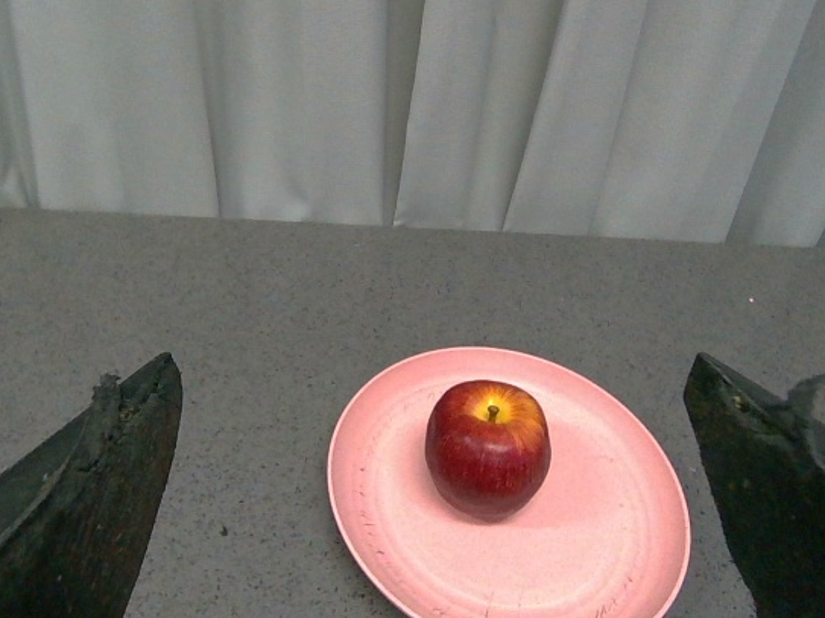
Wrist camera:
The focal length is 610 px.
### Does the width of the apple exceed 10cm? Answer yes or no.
no

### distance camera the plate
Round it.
roughly 37cm

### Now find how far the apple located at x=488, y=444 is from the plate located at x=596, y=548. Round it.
roughly 10cm

